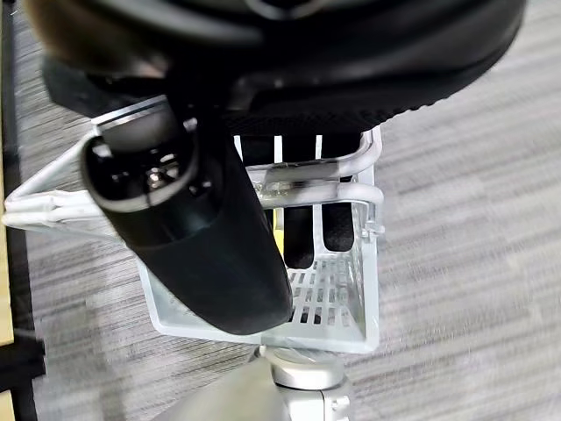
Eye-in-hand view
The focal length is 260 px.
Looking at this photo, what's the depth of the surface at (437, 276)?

55.6 centimeters.

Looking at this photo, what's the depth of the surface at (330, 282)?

38.6 centimeters.

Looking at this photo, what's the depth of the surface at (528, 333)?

52.0 centimeters.

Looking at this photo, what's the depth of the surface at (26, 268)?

65.9 centimeters.

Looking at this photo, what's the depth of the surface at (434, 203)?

57.9 centimeters.

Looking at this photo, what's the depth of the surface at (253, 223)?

6.3 centimeters.

